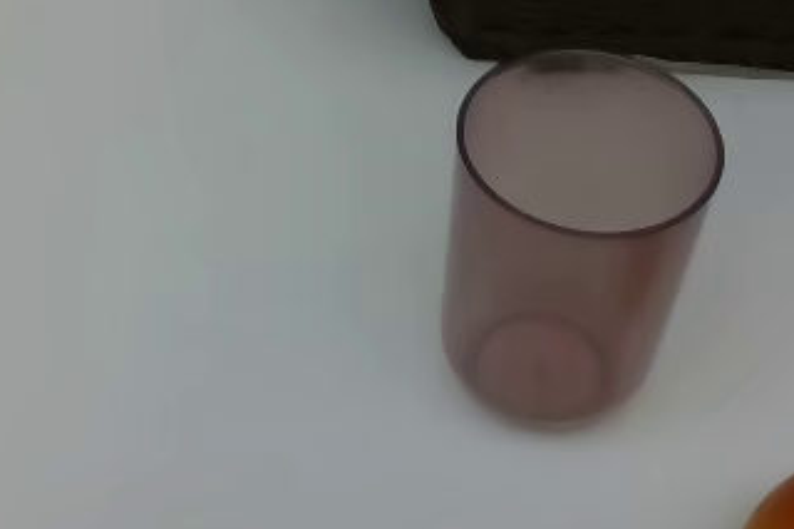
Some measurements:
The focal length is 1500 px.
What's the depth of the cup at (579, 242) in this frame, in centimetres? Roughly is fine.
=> Somewhere near 38 centimetres.
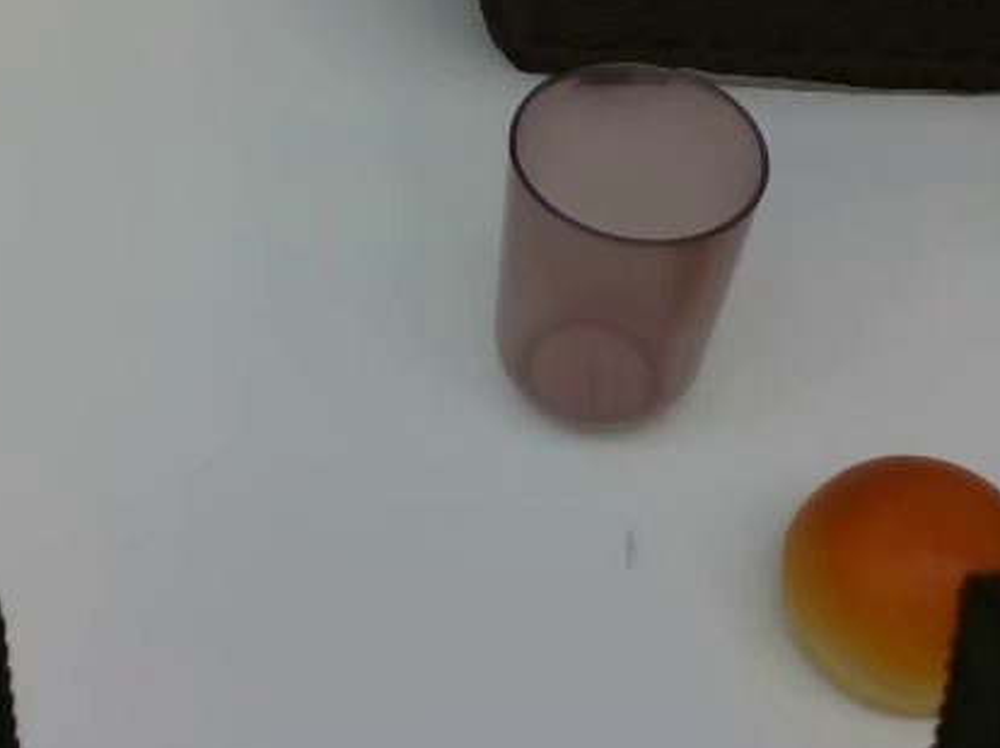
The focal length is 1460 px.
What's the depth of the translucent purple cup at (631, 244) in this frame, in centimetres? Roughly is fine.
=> Somewhere near 38 centimetres.
